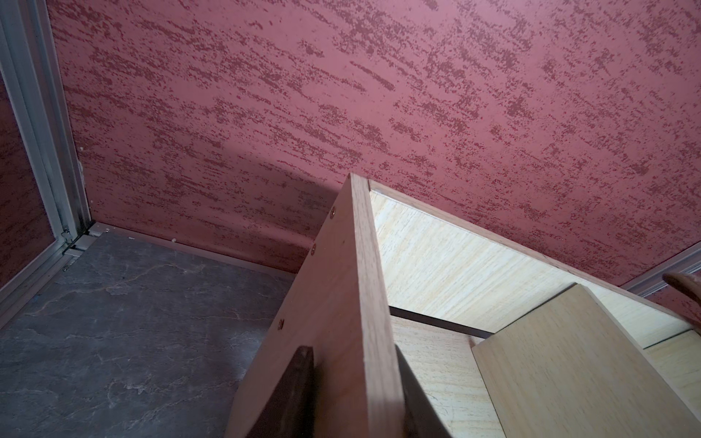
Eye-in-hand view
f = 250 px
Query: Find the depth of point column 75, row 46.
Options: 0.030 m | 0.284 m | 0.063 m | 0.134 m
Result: 0.284 m
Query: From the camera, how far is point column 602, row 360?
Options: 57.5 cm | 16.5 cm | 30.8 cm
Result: 16.5 cm
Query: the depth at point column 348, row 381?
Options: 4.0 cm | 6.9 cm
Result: 6.9 cm
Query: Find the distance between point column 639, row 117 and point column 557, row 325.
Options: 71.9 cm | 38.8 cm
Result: 38.8 cm
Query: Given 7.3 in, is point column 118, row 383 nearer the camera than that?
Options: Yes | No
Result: No
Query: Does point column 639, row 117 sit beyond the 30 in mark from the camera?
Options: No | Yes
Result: No
